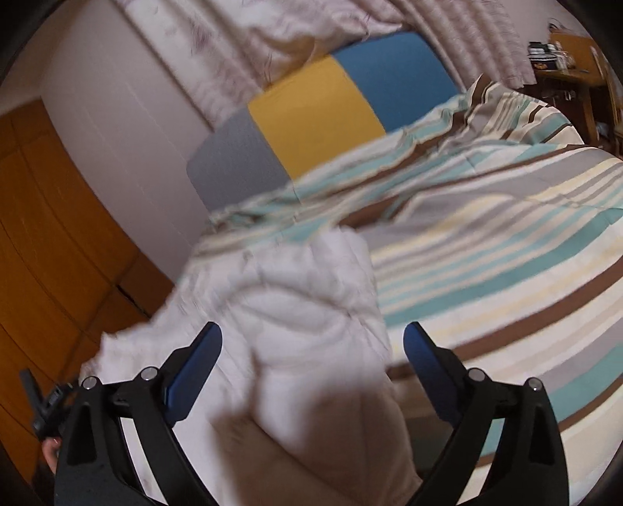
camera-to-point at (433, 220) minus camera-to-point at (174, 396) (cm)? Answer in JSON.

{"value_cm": 19.8}

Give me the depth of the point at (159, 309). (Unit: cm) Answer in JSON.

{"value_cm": 144.5}

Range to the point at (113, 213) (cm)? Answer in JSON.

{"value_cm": 129.2}

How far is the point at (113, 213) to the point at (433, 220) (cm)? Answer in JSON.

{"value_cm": 190.8}

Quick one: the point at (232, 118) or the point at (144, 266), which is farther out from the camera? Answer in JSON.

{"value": "point at (144, 266)"}

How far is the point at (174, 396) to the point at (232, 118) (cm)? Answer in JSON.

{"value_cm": 100.0}

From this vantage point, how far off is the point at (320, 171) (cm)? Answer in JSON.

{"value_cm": 79.0}

